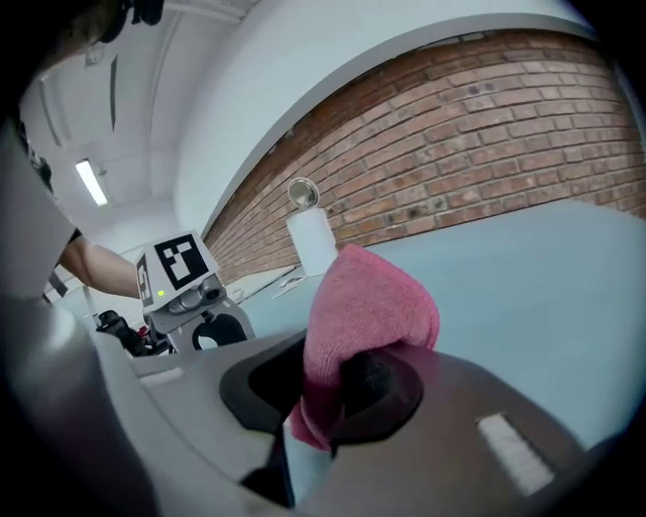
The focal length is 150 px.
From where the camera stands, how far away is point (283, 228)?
0.920 meters

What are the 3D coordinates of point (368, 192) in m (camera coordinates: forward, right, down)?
(0.570, 0.172, -0.248)

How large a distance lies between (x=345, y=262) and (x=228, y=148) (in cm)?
116.3

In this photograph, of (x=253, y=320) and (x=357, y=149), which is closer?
(x=253, y=320)

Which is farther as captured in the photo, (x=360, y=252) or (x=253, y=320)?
(x=253, y=320)

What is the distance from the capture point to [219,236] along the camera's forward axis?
1.611 metres

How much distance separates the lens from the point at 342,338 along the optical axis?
69 mm

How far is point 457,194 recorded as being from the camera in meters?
0.395

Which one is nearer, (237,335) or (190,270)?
(190,270)

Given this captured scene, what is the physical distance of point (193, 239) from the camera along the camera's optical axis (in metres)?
0.145

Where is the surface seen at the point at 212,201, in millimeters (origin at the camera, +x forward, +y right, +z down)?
(1123, -993, -467)

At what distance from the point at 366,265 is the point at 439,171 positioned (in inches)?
21.76

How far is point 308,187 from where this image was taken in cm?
53.8

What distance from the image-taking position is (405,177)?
477mm

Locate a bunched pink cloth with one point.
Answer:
(370, 303)

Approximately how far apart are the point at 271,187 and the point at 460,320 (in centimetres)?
100.6

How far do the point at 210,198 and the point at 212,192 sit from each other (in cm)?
8.9

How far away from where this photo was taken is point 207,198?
3.870 ft
